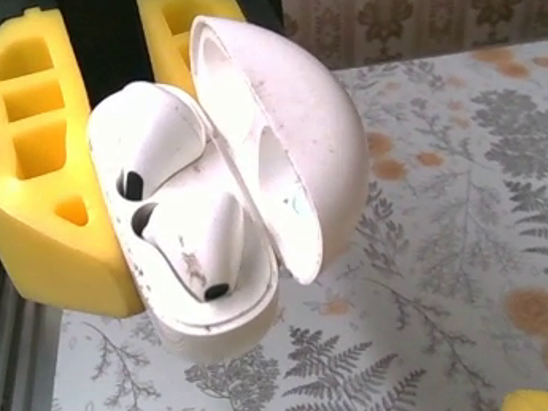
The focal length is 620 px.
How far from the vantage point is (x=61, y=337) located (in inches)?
16.72

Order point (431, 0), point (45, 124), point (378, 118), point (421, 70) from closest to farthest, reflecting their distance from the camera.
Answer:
point (45, 124) < point (378, 118) < point (421, 70) < point (431, 0)

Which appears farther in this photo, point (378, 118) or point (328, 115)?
point (378, 118)

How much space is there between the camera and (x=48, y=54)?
121mm

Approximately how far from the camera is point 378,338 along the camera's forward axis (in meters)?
0.411

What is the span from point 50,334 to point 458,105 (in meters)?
0.430

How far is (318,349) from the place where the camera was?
407mm

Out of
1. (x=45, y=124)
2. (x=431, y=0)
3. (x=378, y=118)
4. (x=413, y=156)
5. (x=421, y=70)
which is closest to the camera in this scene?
(x=45, y=124)

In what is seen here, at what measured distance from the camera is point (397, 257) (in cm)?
46.6

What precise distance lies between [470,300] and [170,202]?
0.376 meters

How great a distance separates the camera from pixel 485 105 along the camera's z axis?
0.614 meters

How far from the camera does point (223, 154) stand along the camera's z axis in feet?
0.324

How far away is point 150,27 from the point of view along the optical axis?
0.416 ft

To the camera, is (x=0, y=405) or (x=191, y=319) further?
(x=0, y=405)

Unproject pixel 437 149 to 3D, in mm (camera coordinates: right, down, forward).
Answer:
(146, -50, 564)

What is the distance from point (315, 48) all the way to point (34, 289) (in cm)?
67.9

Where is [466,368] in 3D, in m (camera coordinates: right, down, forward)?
(0.118, 0.101, 0.392)

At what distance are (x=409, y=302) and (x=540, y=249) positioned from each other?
0.368ft

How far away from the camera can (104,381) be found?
0.396 m

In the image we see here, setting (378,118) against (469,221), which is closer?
(469,221)

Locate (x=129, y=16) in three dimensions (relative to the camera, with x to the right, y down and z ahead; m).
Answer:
(-0.036, -0.047, 0.152)

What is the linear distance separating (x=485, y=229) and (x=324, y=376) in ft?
0.596
